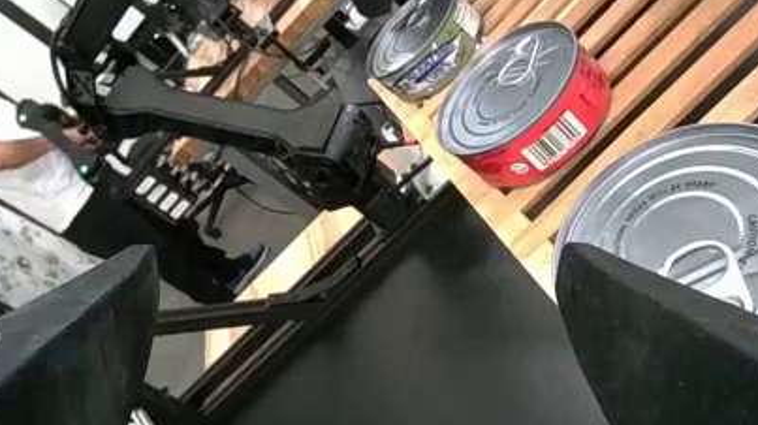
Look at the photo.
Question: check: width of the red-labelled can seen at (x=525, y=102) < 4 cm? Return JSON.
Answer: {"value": false}

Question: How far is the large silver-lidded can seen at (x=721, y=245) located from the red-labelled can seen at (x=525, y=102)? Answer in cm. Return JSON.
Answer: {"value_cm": 13.0}

